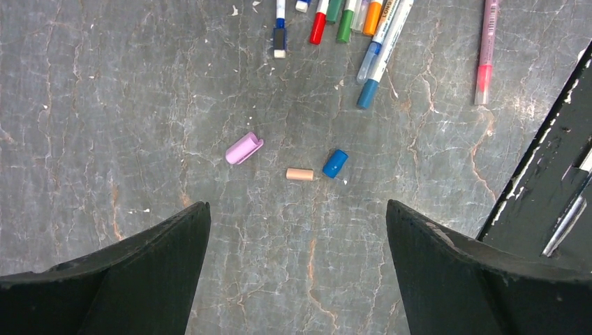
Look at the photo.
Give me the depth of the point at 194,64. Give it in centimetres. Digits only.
34.9
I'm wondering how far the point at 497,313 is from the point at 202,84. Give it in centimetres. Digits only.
35.2
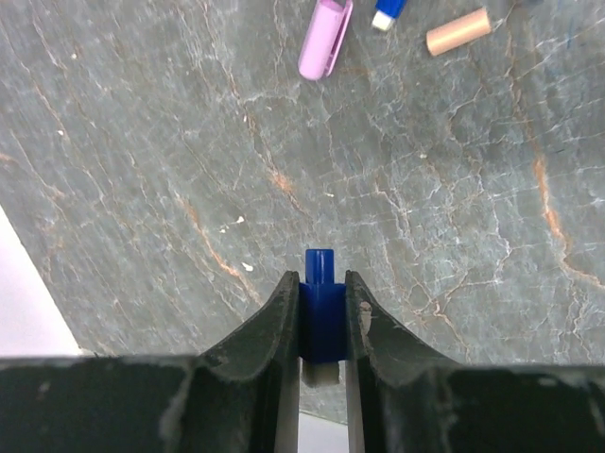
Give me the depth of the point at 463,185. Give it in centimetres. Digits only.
24.4
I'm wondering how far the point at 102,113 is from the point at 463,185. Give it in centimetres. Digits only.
28.6
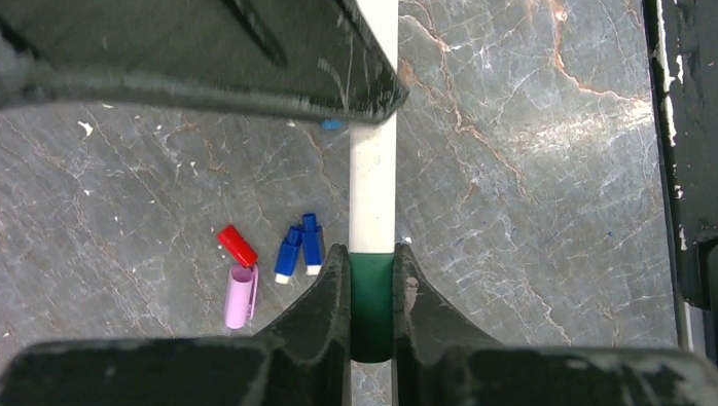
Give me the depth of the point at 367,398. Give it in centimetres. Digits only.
9.9
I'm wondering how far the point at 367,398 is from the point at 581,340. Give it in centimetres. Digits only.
25.9
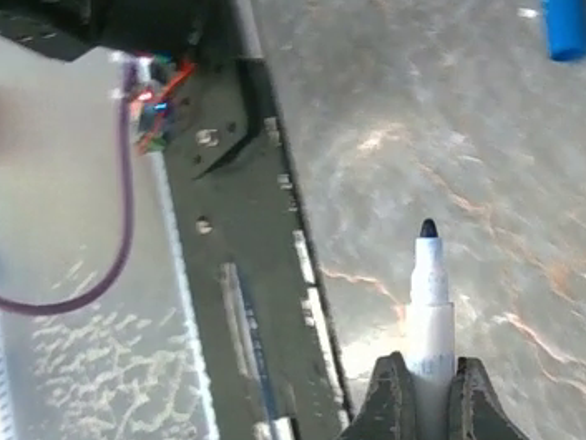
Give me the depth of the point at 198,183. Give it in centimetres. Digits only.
46.9
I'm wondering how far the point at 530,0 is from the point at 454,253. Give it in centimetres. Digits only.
10.8
